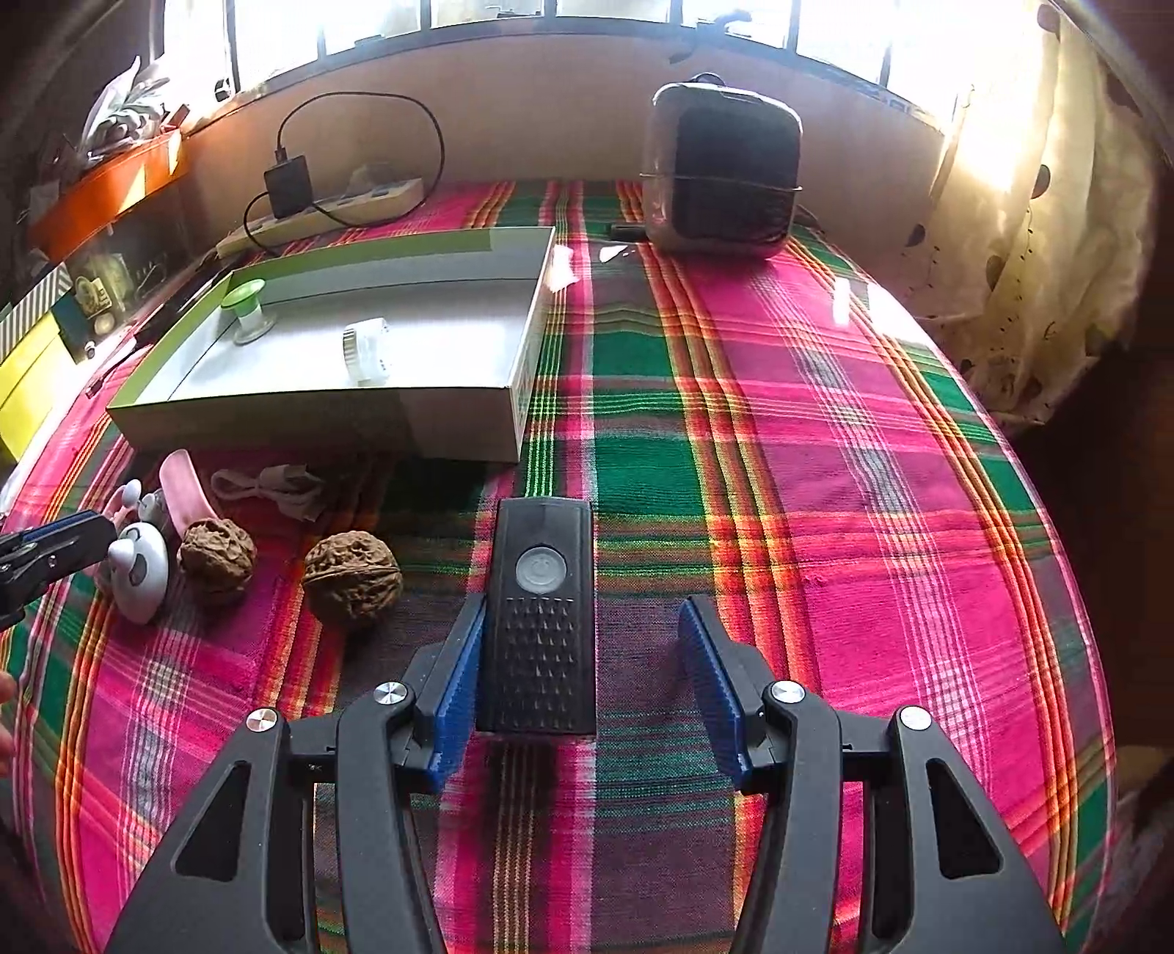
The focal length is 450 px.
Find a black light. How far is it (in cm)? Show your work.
Position in the image: (541, 610)
Edges: (486, 616), (595, 616)
Apparent span = 595 − 486 = 109 px
Actual span ≈ 2.6 cm
Depth = focal length × actual span ÷ apparent span = 450 × 2.6 ÷ 109 = 10.7 cm
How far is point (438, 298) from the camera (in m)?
0.233
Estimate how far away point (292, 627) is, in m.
0.118
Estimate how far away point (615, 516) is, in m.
0.148
